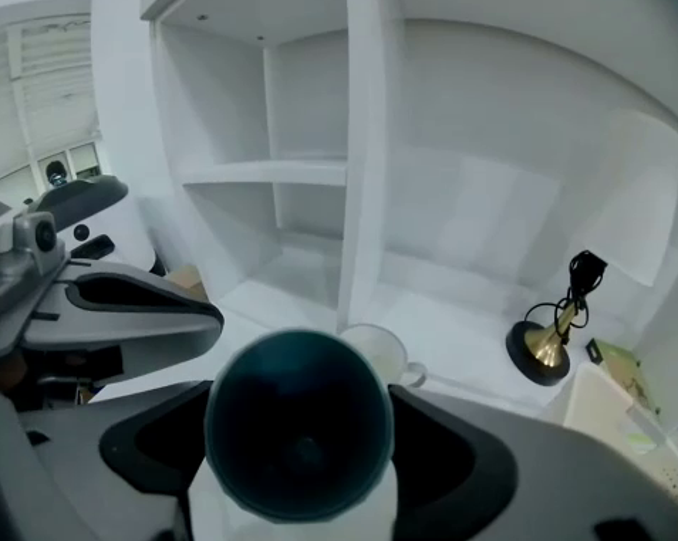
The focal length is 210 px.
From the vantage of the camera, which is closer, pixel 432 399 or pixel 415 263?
pixel 432 399

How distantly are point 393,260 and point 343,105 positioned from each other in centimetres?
31.4

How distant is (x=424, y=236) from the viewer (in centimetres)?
42.4

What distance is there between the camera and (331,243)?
0.495m

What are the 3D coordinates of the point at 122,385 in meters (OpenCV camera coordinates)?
(-0.336, 0.183, 0.209)

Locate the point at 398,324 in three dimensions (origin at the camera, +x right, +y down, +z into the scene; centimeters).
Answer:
(10.6, 9.4, 37.0)

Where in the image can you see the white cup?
(375,347)

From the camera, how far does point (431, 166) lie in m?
0.359

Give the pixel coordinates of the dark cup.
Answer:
(296, 423)

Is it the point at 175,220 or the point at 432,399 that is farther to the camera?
the point at 175,220

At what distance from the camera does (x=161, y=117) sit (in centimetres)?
20.3

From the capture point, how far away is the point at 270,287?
0.433 meters

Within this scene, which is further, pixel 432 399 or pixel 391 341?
pixel 391 341

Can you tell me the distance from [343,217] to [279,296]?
21.6 cm

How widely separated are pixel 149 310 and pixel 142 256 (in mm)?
845

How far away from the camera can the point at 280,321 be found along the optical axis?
360mm

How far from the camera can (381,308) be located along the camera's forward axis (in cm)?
40.1

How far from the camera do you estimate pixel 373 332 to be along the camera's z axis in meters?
0.250

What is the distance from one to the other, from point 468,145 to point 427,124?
0.077 meters
